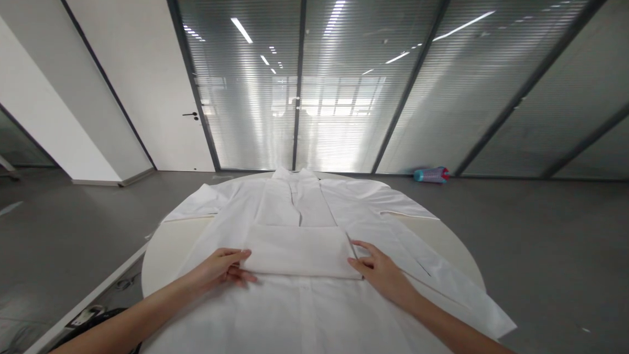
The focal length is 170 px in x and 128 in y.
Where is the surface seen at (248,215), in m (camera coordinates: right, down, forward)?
(-0.191, 0.149, 0.473)

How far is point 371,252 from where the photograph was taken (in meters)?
0.353

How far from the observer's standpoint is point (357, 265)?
344 mm

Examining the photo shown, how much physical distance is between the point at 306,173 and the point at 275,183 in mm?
161

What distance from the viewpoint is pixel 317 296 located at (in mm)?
296

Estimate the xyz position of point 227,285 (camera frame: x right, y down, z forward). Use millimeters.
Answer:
(-159, 265, 284)

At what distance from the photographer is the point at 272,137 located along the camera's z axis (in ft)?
16.880

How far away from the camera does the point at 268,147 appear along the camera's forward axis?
5022 millimetres

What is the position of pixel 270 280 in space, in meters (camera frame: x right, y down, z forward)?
(-0.083, 0.259, 0.307)

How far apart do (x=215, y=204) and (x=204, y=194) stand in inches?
3.31

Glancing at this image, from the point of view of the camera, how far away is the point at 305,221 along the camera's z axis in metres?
0.476

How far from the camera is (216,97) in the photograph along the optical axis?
4637 millimetres

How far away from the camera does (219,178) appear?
216.7cm

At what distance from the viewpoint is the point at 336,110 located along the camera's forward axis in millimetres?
7636
